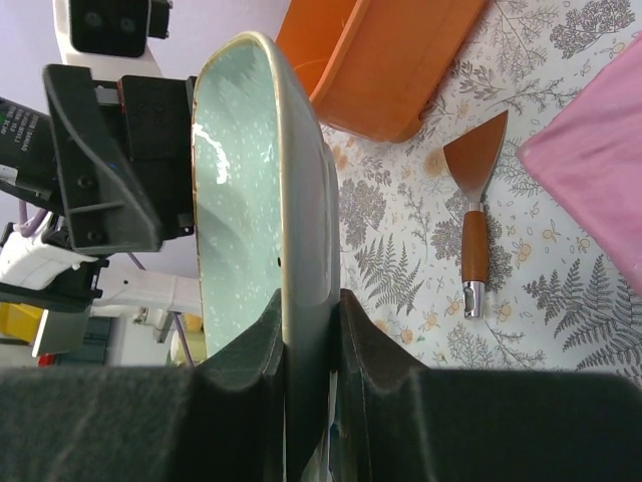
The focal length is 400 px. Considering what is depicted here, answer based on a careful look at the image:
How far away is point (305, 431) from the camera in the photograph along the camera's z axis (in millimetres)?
104

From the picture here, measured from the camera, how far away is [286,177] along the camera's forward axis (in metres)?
0.10

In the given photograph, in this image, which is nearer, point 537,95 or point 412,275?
point 537,95

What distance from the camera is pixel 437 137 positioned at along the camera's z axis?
0.51 meters

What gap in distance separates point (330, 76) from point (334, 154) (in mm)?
306

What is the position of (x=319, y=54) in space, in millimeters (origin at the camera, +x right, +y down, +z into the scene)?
(-3, -328, 674)

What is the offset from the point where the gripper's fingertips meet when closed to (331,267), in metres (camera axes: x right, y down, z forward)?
(0.004, -0.012, -0.030)

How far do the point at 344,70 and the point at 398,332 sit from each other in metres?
0.32

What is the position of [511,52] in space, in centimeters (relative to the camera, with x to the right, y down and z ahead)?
(21.0, -21.3, 43.2)

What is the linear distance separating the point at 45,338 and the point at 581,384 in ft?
4.40

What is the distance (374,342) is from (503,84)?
0.44 metres

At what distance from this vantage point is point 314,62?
26.54 inches

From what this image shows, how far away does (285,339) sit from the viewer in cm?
9.4

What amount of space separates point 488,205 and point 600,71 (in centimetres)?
14.8

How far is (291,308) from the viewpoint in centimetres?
10.3

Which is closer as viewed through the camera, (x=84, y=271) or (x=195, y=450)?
(x=195, y=450)

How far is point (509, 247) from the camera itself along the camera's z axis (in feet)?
1.26

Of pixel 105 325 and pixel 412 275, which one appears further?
pixel 105 325

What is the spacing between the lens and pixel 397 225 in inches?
21.23

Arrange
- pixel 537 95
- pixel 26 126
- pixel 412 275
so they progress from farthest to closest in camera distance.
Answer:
pixel 412 275
pixel 537 95
pixel 26 126

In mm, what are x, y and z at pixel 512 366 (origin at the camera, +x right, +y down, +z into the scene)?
(173, 110, 356)

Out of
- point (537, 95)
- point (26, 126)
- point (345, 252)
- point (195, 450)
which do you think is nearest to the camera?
point (195, 450)

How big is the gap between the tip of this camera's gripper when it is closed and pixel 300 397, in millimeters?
52

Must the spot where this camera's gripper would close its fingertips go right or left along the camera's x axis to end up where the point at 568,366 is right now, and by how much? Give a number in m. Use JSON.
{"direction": "right", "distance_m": 0.201}

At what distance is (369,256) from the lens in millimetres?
579

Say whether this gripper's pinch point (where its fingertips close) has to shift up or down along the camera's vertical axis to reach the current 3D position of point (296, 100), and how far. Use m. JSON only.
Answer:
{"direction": "up", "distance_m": 0.057}

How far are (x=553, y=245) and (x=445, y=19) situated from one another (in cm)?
28.9
